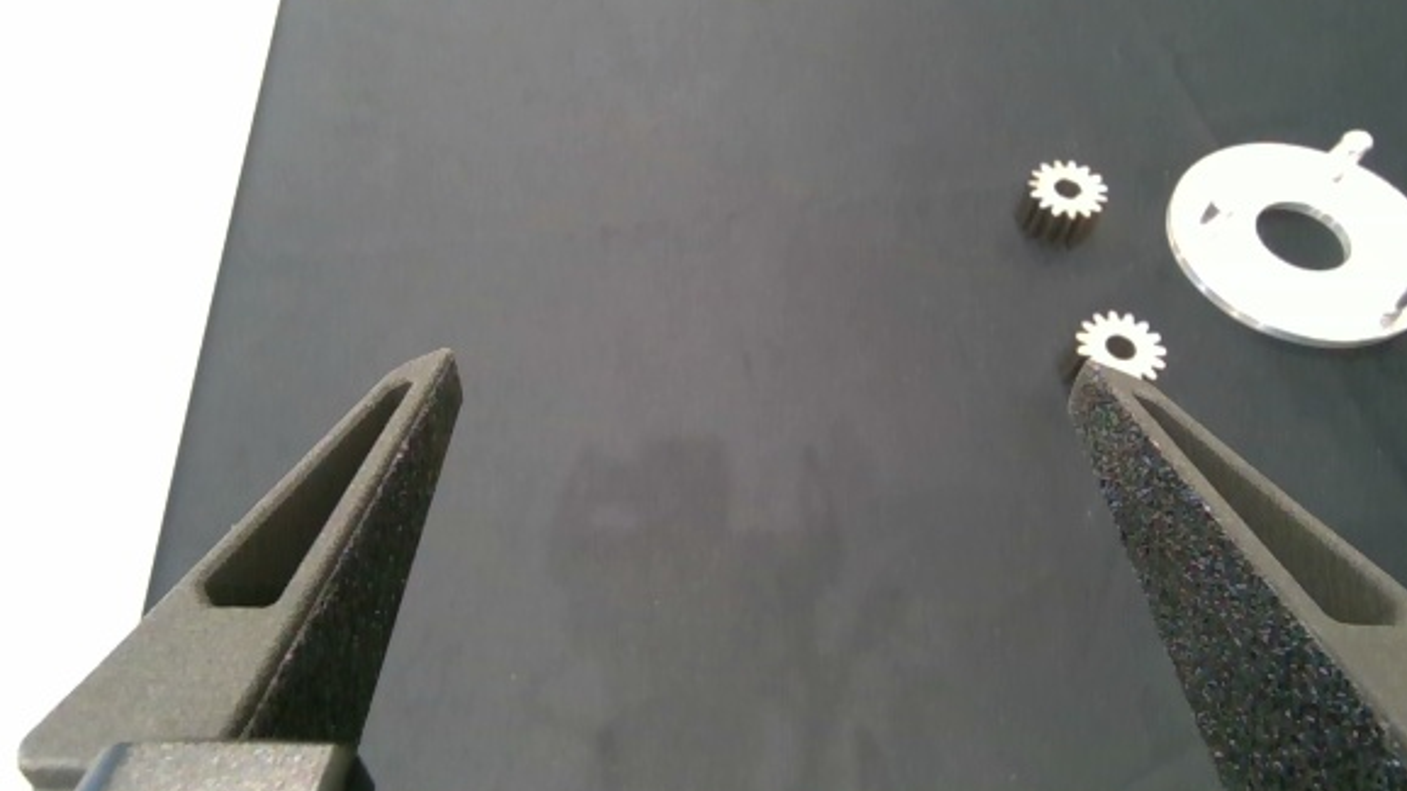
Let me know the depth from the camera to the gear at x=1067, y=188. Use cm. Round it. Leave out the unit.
43
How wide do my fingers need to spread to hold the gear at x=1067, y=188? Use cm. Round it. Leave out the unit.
4
